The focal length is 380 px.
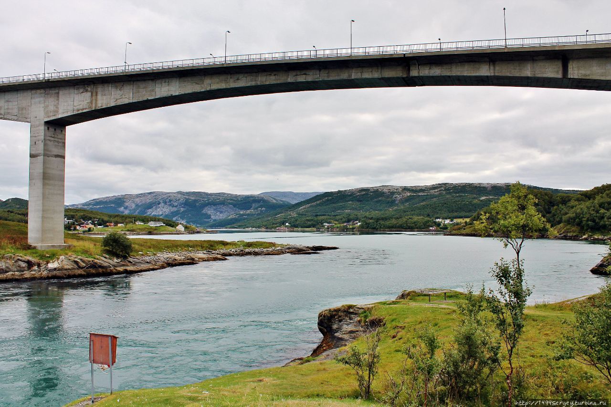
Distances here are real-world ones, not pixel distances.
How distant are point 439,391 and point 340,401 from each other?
10.9ft

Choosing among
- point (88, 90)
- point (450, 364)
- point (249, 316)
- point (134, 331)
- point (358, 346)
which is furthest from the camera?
point (88, 90)

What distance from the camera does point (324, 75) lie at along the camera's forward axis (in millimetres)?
35156

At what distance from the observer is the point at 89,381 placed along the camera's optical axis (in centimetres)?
1862

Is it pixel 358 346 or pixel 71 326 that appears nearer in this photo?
pixel 358 346

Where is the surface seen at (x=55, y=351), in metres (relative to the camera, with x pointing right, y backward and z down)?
(-14.86, -22.89, 8.80)

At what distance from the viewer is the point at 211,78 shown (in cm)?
3800

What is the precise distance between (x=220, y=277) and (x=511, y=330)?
4690 centimetres

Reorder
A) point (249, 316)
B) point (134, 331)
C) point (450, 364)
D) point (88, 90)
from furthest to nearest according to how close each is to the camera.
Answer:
point (88, 90)
point (249, 316)
point (134, 331)
point (450, 364)

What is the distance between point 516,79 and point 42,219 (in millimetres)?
54245

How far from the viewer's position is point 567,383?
12.9 metres

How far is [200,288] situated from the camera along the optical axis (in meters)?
47.6

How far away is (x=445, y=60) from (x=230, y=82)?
19.7 metres

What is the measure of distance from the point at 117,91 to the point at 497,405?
44594mm

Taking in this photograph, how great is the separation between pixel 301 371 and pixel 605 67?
96.7ft

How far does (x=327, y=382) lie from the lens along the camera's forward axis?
1570cm

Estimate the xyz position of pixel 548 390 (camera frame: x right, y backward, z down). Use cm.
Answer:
(835, -1321, 641)

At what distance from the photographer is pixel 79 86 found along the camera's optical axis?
148 feet

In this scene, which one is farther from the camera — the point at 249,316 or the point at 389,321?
the point at 249,316

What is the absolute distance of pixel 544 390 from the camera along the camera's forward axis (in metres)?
13.3

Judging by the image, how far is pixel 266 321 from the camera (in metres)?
31.6

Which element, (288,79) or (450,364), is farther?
(288,79)

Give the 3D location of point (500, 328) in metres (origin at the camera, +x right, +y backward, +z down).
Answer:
(6.80, -13.46, 4.37)
